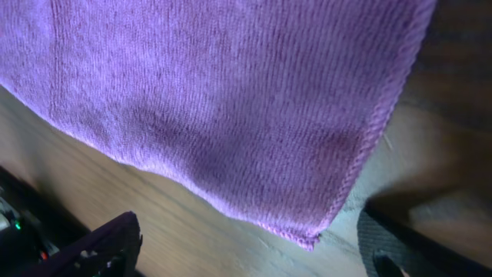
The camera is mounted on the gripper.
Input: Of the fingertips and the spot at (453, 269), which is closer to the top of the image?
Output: The fingertips.
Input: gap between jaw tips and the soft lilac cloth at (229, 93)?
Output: 5.3 cm.
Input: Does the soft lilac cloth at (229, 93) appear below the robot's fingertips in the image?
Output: No.
